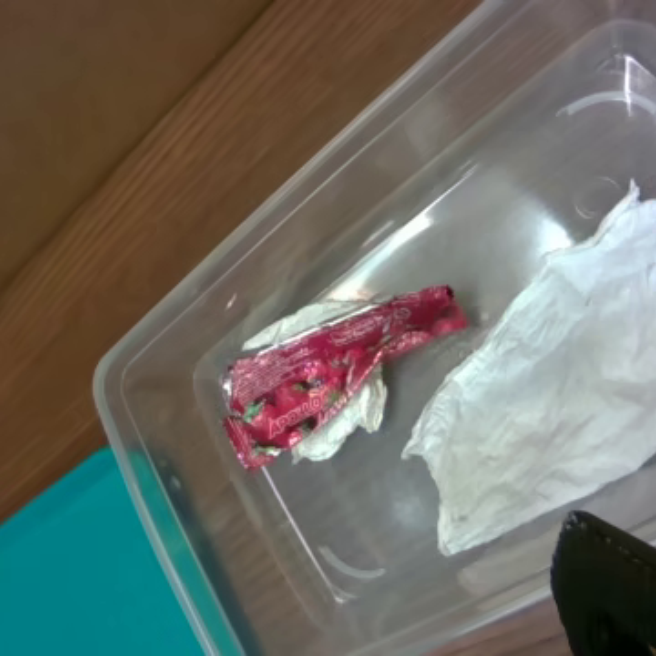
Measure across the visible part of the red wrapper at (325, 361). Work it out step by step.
Actual size ≈ 13.1 cm
Edge pixels: (227, 429), (434, 286)
Size in the image = √((434 − 227)² + (429 − 286)²) = 252 px
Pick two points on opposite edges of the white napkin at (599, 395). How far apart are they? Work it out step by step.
Actual size ≈ 8.9 cm
Edge pixels: (511, 307), (655, 451)
Size in the image = √((655 − 511)² + (451 − 307)²) = 204 px
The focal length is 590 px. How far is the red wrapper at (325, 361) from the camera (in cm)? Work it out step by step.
Distance from the camera = focal length × actual size / size in the image = 590 × 13.1 / 252 = 30.7 cm
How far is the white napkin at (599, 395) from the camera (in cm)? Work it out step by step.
Distance from the camera = focal length × actual size / size in the image = 590 × 8.9 / 204 = 25.7 cm
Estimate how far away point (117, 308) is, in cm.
46.0
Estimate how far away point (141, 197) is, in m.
0.45
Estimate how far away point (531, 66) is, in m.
0.29
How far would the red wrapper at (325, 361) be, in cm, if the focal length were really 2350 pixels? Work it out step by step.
Distance from the camera = focal length × actual size / size in the image = 2350 × 13.1 / 252 = 122.2 cm
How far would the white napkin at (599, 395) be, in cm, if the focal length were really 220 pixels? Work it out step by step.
Distance from the camera = focal length × actual size / size in the image = 220 × 8.9 / 204 = 9.6 cm
